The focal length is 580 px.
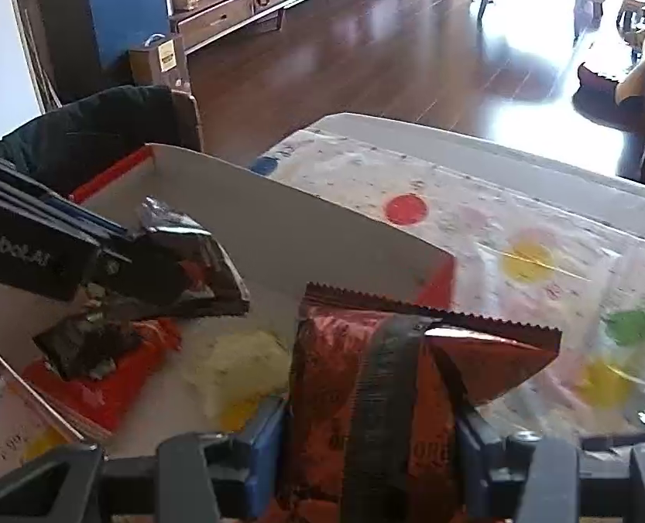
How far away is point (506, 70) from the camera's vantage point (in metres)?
2.651

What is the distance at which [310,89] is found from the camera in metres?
2.506

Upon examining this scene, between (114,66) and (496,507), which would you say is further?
(114,66)

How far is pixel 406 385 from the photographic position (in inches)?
4.88

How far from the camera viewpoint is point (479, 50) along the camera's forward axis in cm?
283.2

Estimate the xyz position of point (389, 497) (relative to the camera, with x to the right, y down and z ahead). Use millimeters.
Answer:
(14, 49, 113)

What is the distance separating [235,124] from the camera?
229.4cm

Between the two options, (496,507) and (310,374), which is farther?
(310,374)

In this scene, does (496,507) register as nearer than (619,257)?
Yes

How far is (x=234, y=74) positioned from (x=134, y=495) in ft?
9.200

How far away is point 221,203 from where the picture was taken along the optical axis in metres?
0.443

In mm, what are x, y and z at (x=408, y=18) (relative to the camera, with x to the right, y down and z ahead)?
(498, -1477, 3253)

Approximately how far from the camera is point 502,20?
10.587ft

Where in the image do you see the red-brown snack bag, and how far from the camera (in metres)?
(382, 415), 0.121 metres

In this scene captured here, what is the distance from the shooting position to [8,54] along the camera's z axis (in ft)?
5.514

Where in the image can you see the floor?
[382, 59]

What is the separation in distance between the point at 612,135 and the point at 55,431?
2.351m

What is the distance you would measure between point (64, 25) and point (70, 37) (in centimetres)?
6.2
